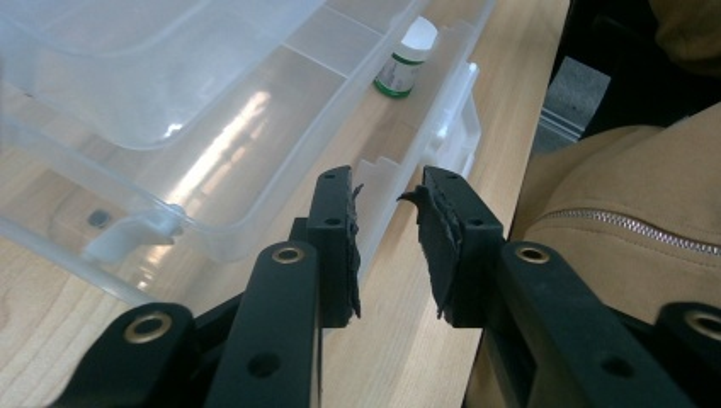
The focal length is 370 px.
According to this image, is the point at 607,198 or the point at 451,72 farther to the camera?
the point at 607,198

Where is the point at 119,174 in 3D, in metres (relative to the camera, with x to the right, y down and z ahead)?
(-0.158, -0.020, 0.241)

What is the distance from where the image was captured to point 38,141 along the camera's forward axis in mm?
240

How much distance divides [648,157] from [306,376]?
0.29 meters

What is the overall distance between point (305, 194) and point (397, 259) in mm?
79

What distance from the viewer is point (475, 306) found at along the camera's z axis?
0.08m

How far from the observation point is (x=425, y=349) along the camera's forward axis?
232mm

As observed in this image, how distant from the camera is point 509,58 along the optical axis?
381 mm

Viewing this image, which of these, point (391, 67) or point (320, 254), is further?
point (391, 67)

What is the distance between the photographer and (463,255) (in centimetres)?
7.8

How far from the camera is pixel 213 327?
0.222 feet

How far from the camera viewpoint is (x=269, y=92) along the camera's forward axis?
0.980ft

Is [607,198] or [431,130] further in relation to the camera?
[607,198]

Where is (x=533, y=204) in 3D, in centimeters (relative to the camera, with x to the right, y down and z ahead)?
(14.7, 0.0, 31.4)

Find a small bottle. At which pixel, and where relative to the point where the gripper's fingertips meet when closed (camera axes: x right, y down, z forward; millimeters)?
(407, 56), offset (31, -109, 176)

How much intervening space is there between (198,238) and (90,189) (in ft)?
0.25

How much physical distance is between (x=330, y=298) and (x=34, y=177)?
0.25 m

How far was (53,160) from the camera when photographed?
234 millimetres
